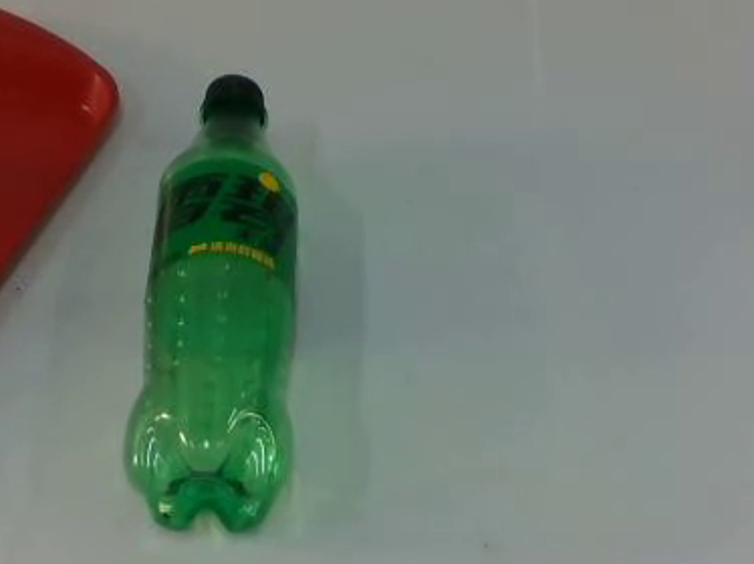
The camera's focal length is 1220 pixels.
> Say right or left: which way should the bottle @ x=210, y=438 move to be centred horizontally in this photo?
Right.
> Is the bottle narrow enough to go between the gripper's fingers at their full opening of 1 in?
No.
